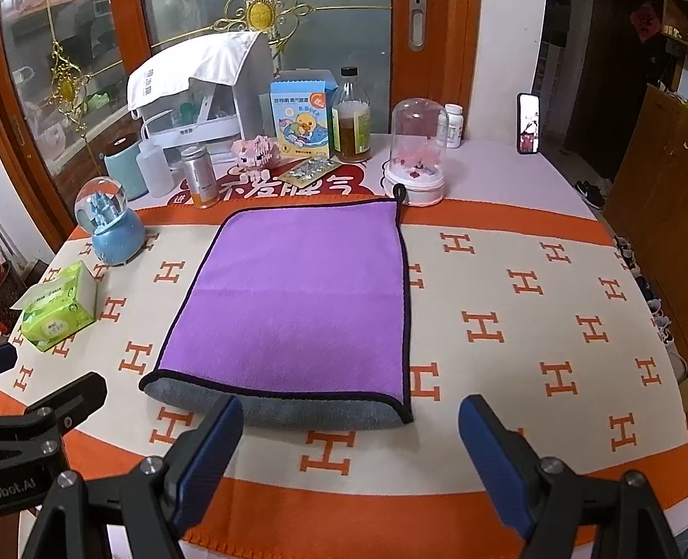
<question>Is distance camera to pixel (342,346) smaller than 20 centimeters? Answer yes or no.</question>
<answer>No</answer>
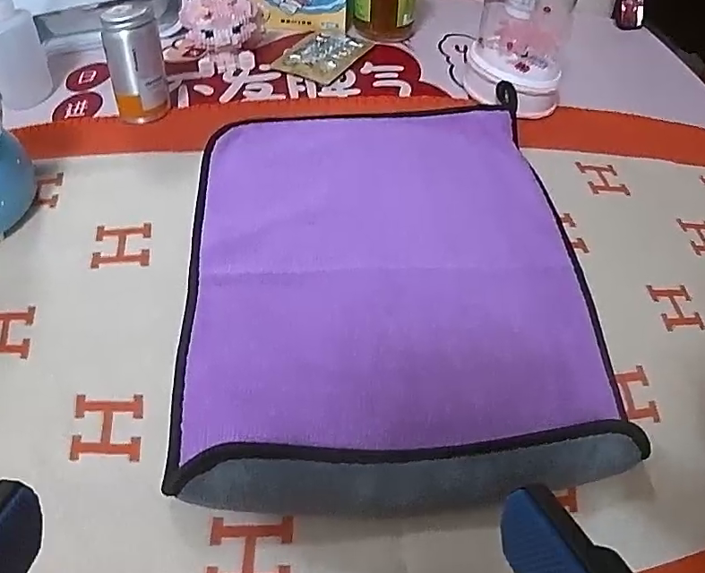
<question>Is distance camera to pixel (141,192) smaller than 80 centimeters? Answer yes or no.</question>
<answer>Yes</answer>
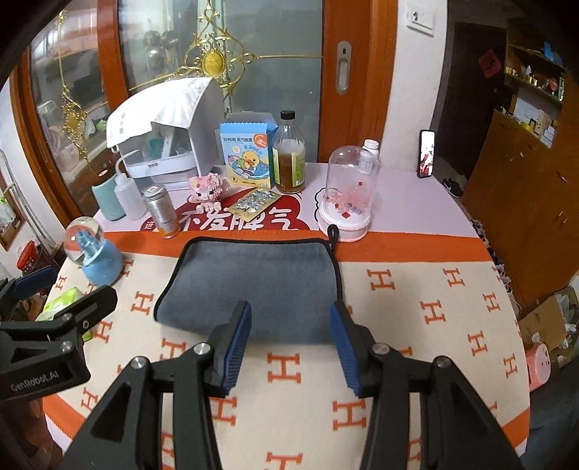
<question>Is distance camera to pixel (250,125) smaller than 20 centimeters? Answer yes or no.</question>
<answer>No</answer>
